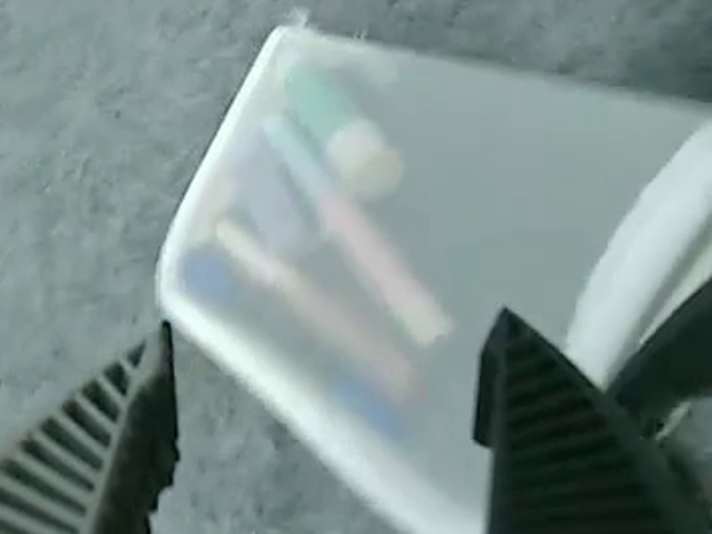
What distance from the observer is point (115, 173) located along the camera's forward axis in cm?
37.1

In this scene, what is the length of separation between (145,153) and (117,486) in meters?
0.284

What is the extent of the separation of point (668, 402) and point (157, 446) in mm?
105

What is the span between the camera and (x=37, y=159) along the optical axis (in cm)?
38.6

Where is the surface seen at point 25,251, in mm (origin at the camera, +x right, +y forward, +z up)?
(-143, 379, 6)

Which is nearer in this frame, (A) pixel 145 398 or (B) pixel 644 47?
(A) pixel 145 398

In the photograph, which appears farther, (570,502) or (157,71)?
(157,71)

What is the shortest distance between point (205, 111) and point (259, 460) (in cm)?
14.0

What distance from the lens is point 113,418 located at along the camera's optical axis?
0.361 ft

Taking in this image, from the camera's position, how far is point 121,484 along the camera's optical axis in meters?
0.102

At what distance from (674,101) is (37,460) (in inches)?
10.46

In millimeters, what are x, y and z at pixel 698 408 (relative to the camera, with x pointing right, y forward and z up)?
(106, 299, -43)

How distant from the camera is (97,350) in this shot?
359 millimetres

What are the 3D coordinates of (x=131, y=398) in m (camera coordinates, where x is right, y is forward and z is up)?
(-0.028, 0.112, -0.017)

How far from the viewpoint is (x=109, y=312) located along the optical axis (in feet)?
1.181

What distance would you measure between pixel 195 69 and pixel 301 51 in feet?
0.170

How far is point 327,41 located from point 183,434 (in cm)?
16.0

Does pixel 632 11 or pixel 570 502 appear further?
pixel 632 11

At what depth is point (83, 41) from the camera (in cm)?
39.1

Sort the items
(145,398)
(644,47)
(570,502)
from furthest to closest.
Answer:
(644,47) > (145,398) > (570,502)

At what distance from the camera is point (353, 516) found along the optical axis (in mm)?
320

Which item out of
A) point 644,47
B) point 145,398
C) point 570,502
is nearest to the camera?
point 570,502

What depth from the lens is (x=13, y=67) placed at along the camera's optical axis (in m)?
0.403
